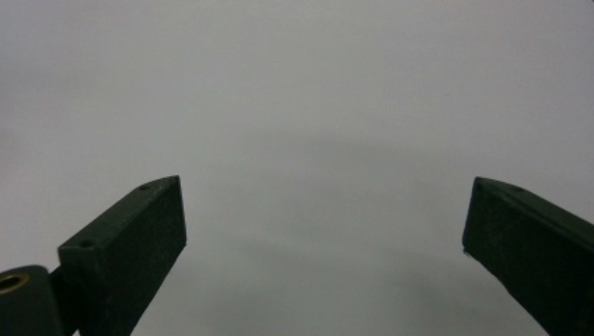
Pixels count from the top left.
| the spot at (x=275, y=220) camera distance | 12.5 cm |
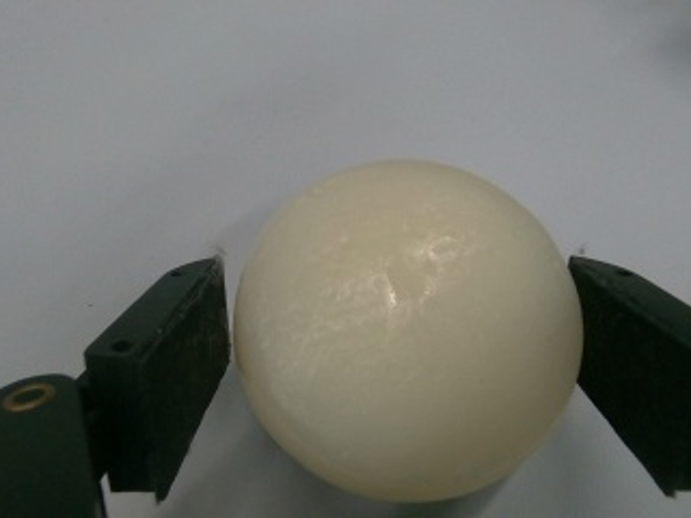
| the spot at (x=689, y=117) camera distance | 14.8 cm |
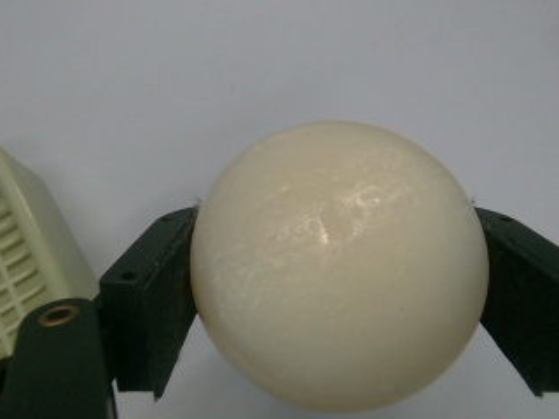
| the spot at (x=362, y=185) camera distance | 7.4 cm |
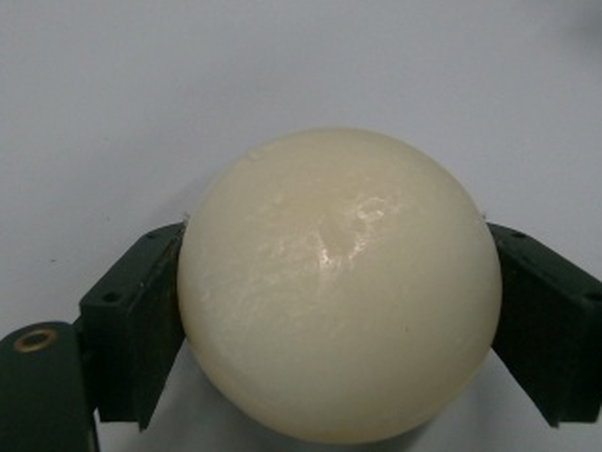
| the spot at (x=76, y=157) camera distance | 12.6 cm |
